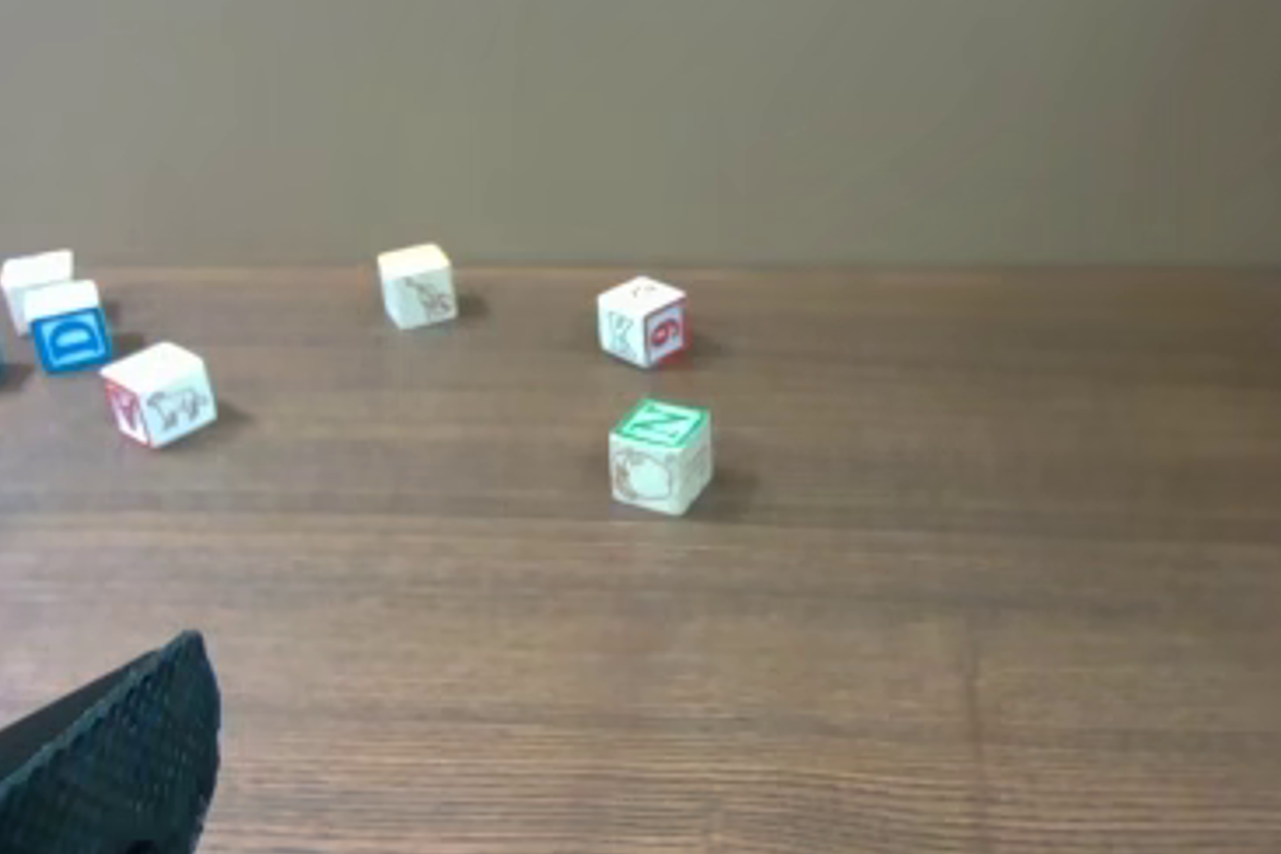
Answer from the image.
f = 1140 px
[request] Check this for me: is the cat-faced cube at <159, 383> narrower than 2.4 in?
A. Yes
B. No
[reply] A
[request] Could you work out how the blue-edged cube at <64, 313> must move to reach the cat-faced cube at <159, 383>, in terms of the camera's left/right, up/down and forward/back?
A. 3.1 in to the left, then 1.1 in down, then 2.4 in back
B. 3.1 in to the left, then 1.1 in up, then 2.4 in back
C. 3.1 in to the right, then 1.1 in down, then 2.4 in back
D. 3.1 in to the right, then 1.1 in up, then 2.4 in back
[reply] C
